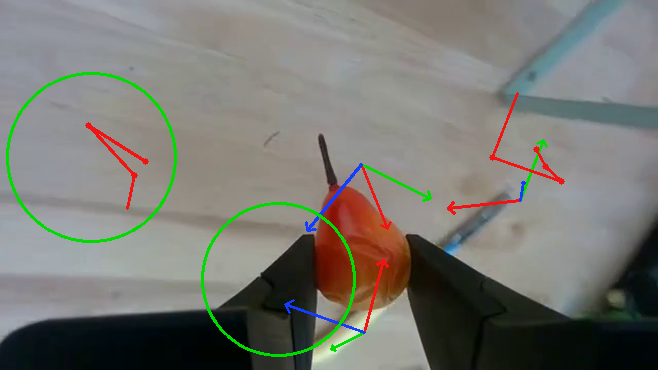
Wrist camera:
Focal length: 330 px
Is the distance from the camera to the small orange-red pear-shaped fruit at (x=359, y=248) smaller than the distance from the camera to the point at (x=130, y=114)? yep
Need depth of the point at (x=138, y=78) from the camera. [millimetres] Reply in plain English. Maybe 162 mm.
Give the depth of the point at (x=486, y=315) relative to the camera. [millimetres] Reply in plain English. It's roughly 59 mm from the lens.
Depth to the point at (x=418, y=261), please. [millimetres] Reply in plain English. It's roughly 89 mm from the lens.
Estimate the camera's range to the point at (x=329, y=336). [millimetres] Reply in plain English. The camera is 265 mm from the point at (x=329, y=336).
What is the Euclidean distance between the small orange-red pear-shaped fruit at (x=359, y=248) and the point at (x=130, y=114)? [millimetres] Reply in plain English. It's about 144 mm.
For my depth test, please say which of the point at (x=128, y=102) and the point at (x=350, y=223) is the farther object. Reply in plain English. The point at (x=128, y=102) sits farther back.
